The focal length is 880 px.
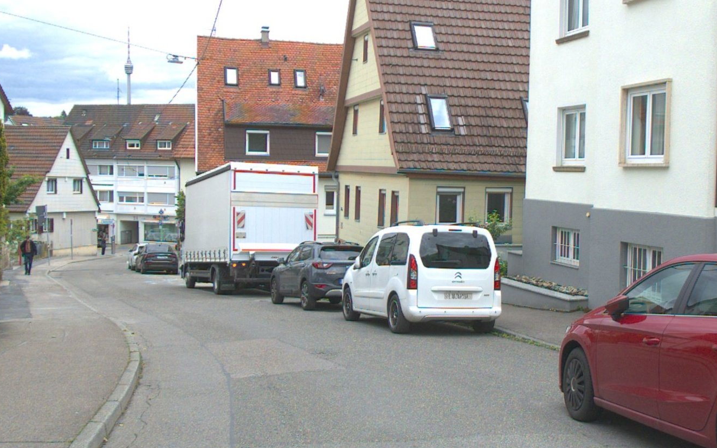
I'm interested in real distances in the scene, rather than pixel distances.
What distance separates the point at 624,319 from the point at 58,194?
230ft

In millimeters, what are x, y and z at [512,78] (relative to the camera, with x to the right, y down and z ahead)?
(4874, -4369, 27427)

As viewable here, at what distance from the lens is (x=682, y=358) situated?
5.84m

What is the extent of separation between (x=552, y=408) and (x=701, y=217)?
7.04m

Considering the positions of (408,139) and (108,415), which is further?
(408,139)

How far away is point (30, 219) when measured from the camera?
68681mm

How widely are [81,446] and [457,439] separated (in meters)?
2.76

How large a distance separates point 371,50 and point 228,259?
331 inches

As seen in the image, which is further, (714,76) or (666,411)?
(714,76)

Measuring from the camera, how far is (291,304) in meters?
23.0

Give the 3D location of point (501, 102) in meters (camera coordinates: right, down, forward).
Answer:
(4.39, -3.58, 26.80)

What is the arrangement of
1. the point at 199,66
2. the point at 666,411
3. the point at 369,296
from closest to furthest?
the point at 666,411 < the point at 369,296 < the point at 199,66

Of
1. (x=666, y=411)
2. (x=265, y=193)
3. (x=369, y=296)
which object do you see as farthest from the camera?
(x=265, y=193)

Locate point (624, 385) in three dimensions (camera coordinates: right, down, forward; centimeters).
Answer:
(204, 118, 662)

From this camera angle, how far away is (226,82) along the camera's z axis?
47.6 metres

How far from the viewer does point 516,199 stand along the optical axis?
25.6 m

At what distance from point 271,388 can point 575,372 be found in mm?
3421

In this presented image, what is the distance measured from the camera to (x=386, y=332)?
14811 mm

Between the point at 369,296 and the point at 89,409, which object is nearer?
the point at 89,409

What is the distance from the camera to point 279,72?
160ft

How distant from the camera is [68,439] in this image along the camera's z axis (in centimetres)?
658

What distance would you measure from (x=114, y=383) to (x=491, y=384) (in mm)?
3932

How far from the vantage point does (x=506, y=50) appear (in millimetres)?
27959
